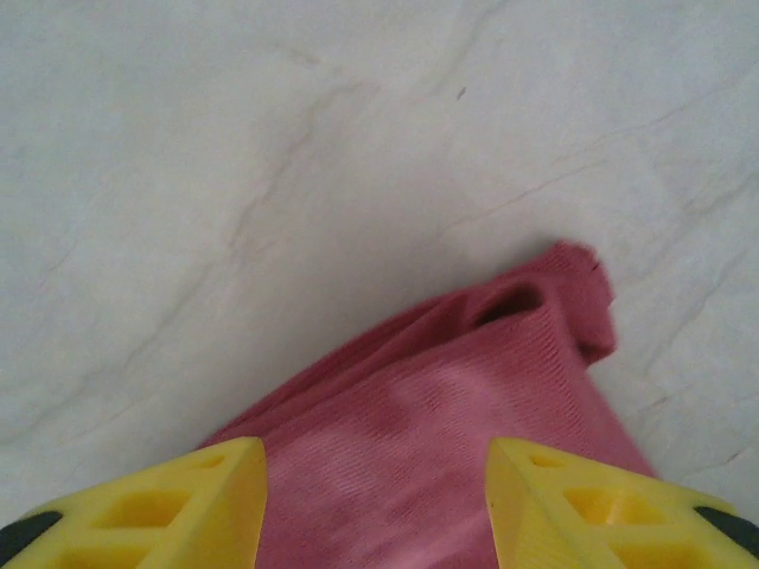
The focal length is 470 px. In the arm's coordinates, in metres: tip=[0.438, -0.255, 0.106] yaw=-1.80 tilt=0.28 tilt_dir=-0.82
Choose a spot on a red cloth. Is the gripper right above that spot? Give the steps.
Red cloth: pixel (377, 433)
Going straight down, the gripper lands at: (339, 331)
Offset right in the picture: about 0.008 m
Offset up in the picture: about -0.023 m
Picture right, in the arm's axes = (cos(yaw), sin(yaw)) = (cos(-1.80), sin(-1.80)) = (-0.227, -0.974)
Picture up, in the arm's axes = (-sin(yaw), cos(yaw)) = (0.974, -0.227)
Move = offset right * picture right + offset up * picture up = 0.008 * (-0.227, -0.974) + (-0.023) * (0.974, -0.227) = (-0.024, -0.003) m
New position = tip + move = (0.438, -0.255) + (-0.024, -0.003) = (0.414, -0.258) m
Length of the move = sqrt((-0.024)^2 + (-0.003)^2) = 0.024 m
Lined up (within 0.02 m)? 0.024 >= 0.02, so no
